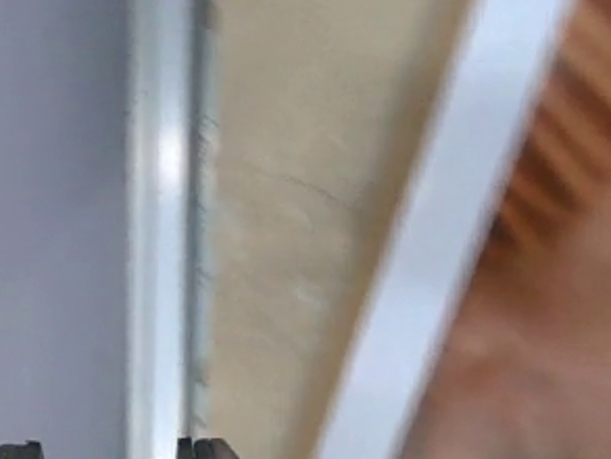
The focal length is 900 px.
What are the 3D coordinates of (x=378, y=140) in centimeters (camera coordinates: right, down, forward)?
(1.5, -1.9, 19.9)

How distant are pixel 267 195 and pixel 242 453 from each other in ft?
0.212

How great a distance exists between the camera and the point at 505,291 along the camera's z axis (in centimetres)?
19.7

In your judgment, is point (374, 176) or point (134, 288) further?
point (134, 288)

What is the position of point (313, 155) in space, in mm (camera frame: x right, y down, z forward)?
(1, -16, 203)

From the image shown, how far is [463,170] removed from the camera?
0.641 ft

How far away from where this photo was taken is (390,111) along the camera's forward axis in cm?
19.8

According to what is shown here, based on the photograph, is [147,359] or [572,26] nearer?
[572,26]

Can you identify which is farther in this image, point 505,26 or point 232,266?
point 232,266

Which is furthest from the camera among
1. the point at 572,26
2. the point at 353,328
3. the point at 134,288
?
the point at 134,288

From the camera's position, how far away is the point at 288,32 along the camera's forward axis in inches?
7.90

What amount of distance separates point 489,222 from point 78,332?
106 millimetres

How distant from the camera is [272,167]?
0.677 ft

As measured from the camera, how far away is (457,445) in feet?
0.671

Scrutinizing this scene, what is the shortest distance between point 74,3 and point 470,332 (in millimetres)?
118

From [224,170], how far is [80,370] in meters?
0.069

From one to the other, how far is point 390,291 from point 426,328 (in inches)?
0.44

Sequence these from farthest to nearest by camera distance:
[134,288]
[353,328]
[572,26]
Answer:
1. [134,288]
2. [353,328]
3. [572,26]

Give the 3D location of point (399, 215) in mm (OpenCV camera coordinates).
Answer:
(19, -3, 200)

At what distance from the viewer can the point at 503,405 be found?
0.200 meters

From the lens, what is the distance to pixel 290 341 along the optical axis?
8.32 inches

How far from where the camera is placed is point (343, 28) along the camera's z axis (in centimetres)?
19.7

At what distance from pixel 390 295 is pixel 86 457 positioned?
0.325 feet
